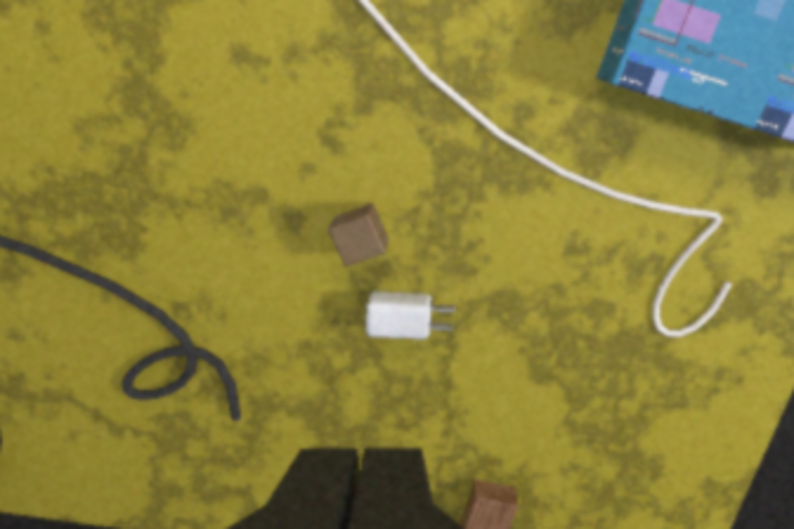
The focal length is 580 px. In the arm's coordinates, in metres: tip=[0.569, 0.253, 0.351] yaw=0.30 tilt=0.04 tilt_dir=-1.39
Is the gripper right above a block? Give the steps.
Block: at (358, 234)
Where the gripper would land: (425, 151)
Gap right in the picture ≈ -0.038 m
Gap up in the picture ≈ -0.043 m
Picture right, in the arm's axes = (cos(yaw), sin(yaw)) = (cos(0.30), sin(0.30)) = (0.955, 0.296)
Picture up, in the arm's axes = (-sin(yaw), cos(yaw)) = (-0.296, 0.955)
Move = gap right × picture right + gap up × picture up = -0.038 × (0.955, 0.296) + (-0.043) × (-0.296, 0.955) = (-0.024, -0.052) m
New position = tip + move = (0.569, 0.253) + (-0.024, -0.052) = (0.545, 0.201) m
Distance to move = √((-0.024)² + (-0.052)²) = 0.057 m
Lined up (within 0.02 m)? 0.057 ≥ 0.02, so no
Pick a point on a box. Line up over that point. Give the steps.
Box: at (764, 29)
Where the gripper would land: (425, 151)
Gap right in the picture ≈ 0.172 m
Gap up in the picture ≈ 0.067 m
Picture right, in the arm's axes = (cos(yaw), sin(yaw)) = (cos(0.30), sin(0.30)) = (0.955, 0.296)
Picture up, in the arm's axes = (-sin(yaw), cos(yaw)) = (-0.296, 0.955)
Move = gap right × picture right + gap up × picture up = 0.172 × (0.955, 0.296) + 0.067 × (-0.296, 0.955) = (0.144, 0.115) m
New position = tip + move = (0.569, 0.253) + (0.144, 0.115) = (0.713, 0.368) m
Distance to move = √(0.144² + 0.115²) = 0.184 m
Lined up already (within 0.02 m)? 0.184 ≥ 0.02, so no
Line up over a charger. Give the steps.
Charger: at (402, 315)
Where the gripper would land: (425, 151)
Gap right in the picture ≈ -0.015 m
Gap up in the picture ≈ -0.096 m
Picture right, in the arm's axes = (cos(yaw), sin(yaw)) = (cos(0.30), sin(0.30)) = (0.955, 0.296)
Picture up, in the arm's axes = (-sin(yaw), cos(yaw)) = (-0.296, 0.955)
Move = gap right × picture right + gap up × picture up = -0.015 × (0.955, 0.296) + (-0.096) × (-0.296, 0.955) = (0.014, -0.096) m
New position = tip + move = (0.569, 0.253) + (0.014, -0.096) = (0.583, 0.157) m
Distance to move = √(0.014² + (-0.096)²) = 0.097 m
Lined up already (within 0.02 m)? 0.097 ≥ 0.02, so no
